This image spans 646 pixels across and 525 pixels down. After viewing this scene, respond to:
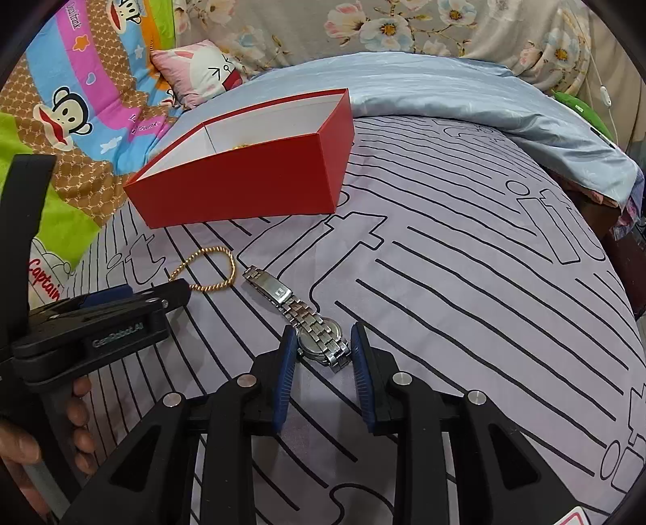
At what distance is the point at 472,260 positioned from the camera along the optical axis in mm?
139

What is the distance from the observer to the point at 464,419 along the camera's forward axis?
0.059m

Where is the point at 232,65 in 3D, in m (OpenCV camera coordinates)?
(-0.409, -0.917, 0.772)

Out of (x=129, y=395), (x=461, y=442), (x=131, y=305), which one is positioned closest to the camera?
(x=461, y=442)

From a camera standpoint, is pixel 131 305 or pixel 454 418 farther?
pixel 131 305

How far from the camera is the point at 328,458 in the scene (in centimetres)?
9.0

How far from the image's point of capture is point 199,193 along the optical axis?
0.192m

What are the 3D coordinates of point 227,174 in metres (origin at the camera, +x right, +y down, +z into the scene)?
(-0.074, -0.075, 0.173)

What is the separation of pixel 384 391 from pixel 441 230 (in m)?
0.125

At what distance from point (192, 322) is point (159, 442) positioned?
0.380 ft

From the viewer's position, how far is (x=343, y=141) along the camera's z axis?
0.701 feet

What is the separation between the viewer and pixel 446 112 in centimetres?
29.3

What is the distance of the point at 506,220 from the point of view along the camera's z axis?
0.153 m

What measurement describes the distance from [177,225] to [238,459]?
0.819ft

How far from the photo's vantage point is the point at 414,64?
614 mm

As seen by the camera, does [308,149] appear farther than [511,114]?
No

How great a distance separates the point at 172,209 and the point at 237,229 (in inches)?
3.32

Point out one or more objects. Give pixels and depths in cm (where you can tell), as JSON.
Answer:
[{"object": "gold bracelet", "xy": [210, 268]}, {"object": "grey striped sheet", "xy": [464, 282], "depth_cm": 13.1}, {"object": "silver watch", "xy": [300, 313], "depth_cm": 13.5}, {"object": "light blue quilt", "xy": [444, 93], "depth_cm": 31.7}]
